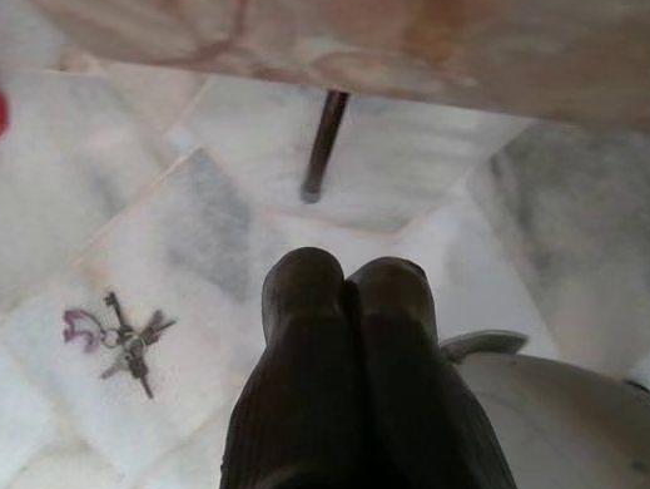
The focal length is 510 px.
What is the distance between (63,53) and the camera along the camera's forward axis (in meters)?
0.63

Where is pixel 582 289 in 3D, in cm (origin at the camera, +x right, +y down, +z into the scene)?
(31.7, 5.5, 62.7)

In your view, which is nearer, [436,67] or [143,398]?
[436,67]

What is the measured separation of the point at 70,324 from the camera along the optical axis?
0.64m

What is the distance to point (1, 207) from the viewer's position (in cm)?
64.1

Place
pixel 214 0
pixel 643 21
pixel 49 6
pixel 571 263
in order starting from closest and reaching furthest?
pixel 643 21 → pixel 214 0 → pixel 49 6 → pixel 571 263

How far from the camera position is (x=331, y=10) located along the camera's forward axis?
27.6cm

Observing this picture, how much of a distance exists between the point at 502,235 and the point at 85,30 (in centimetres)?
50.0

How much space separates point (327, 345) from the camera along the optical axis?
0.07 m

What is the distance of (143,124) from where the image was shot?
2.091 feet

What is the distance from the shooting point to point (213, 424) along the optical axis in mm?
632

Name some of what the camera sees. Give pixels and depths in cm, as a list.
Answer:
- pale marble floor [50, 215]: 64.0 cm

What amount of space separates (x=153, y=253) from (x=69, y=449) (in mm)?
280

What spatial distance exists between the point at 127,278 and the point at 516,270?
1.615ft

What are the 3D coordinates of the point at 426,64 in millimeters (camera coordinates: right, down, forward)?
(64, -114, 325)

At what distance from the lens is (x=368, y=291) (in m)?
0.08

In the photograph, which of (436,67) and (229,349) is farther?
(229,349)

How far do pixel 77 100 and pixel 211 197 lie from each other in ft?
0.69
